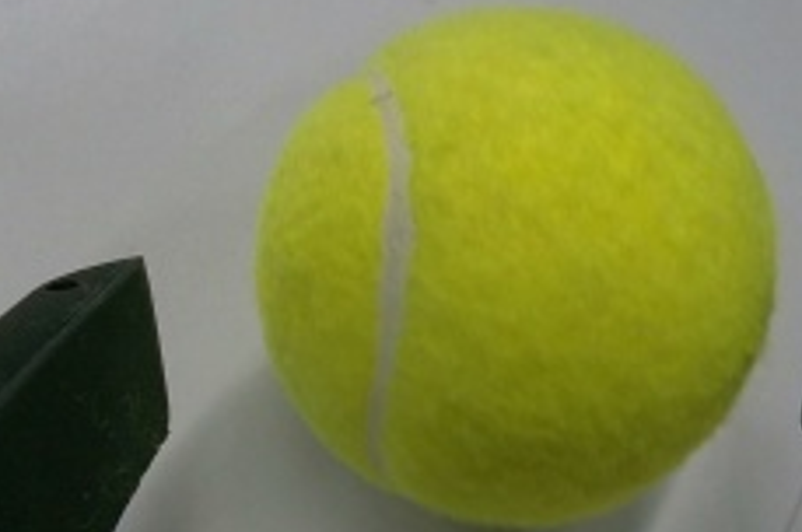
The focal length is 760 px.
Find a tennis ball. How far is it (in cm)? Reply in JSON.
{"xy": [516, 229], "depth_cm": 7.2}
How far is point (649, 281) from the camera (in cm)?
7.4
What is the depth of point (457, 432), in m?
0.079
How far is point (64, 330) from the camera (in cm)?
7.5
